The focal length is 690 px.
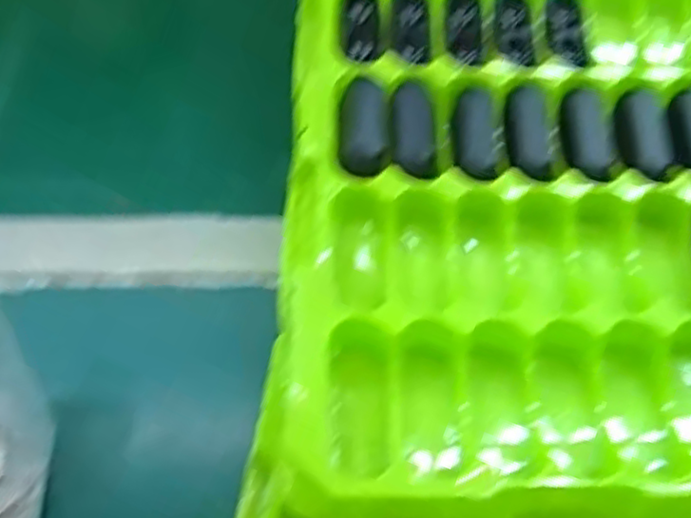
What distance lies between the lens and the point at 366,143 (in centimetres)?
35.4

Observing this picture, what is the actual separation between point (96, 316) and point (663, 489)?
0.887 feet

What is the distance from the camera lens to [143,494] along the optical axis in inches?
14.14

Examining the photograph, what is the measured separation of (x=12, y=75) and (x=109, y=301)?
21.9 cm

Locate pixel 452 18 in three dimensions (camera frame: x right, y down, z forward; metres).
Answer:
(0.065, -0.146, 0.416)

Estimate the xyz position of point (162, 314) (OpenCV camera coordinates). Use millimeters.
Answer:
(-97, 30, 377)

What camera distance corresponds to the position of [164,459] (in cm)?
36.7

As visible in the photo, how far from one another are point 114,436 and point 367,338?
5.53 inches

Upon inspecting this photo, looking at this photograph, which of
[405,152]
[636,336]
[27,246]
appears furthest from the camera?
[27,246]

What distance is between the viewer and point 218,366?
393 mm

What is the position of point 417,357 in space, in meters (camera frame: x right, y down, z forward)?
(0.033, 0.045, 0.312)

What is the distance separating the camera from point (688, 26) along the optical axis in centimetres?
41.1

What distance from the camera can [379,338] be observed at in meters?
0.310

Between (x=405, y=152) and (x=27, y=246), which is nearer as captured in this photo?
(x=405, y=152)

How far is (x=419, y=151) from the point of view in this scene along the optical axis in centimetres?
35.9

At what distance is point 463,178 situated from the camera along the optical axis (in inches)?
14.08

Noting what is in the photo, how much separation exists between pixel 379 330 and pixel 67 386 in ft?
0.494

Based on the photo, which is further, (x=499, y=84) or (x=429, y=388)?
(x=499, y=84)

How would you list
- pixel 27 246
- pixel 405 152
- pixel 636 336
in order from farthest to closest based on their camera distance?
pixel 27 246
pixel 405 152
pixel 636 336

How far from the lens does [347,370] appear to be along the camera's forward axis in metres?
0.304

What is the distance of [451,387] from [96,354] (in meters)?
0.174

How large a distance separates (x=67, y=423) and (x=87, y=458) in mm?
20

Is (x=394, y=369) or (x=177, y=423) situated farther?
(x=177, y=423)
